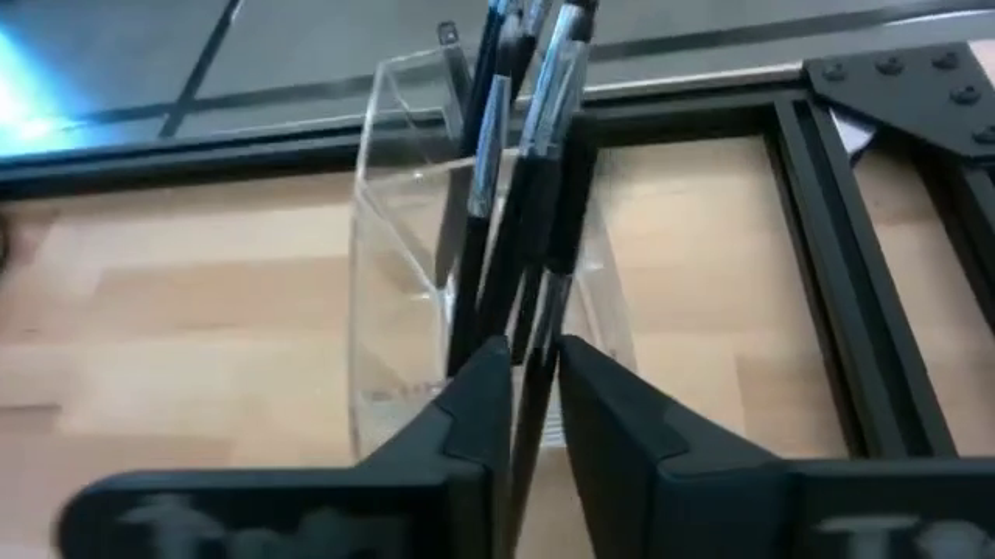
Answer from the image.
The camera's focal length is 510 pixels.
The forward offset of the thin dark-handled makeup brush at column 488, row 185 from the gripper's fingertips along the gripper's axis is 4.1 cm.
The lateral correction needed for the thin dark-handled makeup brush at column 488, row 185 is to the left.
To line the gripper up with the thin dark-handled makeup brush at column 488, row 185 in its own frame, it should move 1.2 cm left and 3.0 cm up.
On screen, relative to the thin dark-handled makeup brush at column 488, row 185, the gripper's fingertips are lower.
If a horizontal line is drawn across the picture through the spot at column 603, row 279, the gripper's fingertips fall below it.
